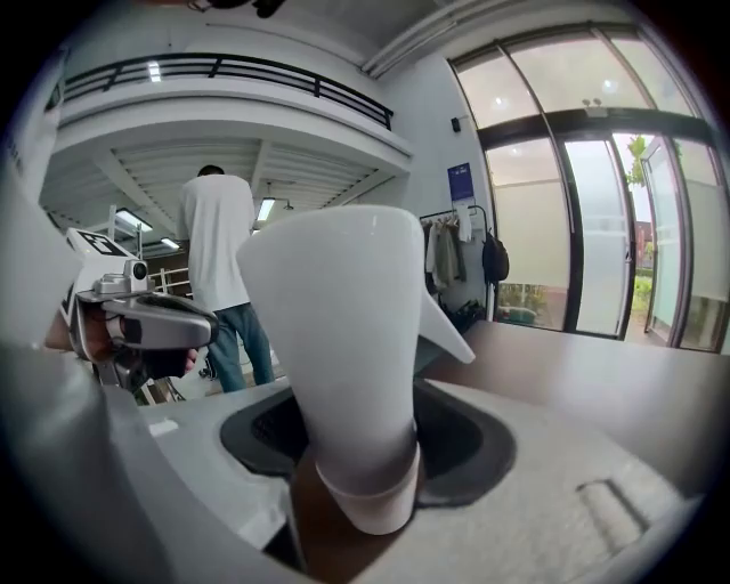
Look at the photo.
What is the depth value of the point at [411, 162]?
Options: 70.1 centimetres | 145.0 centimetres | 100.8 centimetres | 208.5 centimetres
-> 208.5 centimetres
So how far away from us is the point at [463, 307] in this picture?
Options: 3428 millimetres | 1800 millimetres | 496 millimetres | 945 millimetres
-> 1800 millimetres
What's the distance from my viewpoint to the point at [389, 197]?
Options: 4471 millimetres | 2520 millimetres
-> 2520 millimetres
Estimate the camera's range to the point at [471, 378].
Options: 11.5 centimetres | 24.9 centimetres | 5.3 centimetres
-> 24.9 centimetres
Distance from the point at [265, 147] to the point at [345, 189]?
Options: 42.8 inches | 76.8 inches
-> 76.8 inches
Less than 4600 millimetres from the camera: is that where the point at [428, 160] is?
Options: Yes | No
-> Yes
